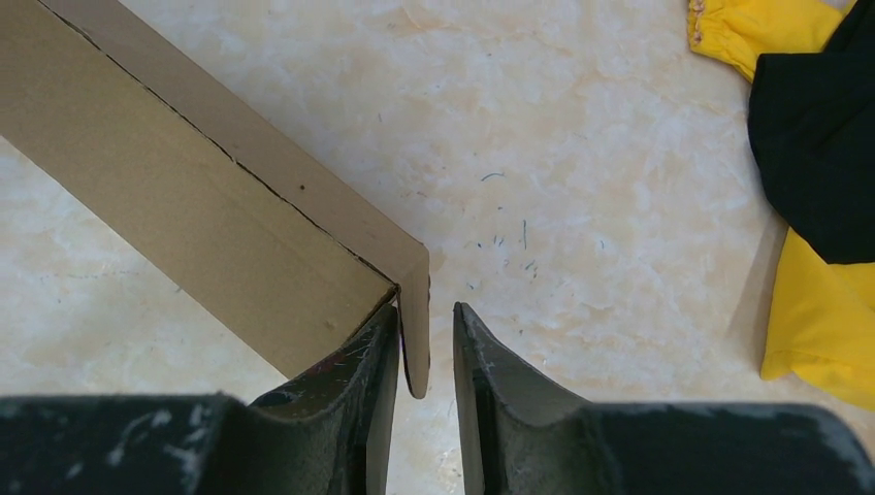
Query: Which side would I find the cardboard seen at (274, 244) on relative to my fingers, left or right?
Result: left
Query: Quick check: fingertips to the cardboard seen at (274, 244), along the approach axis, how far (centimetres)?
Result: 2.2
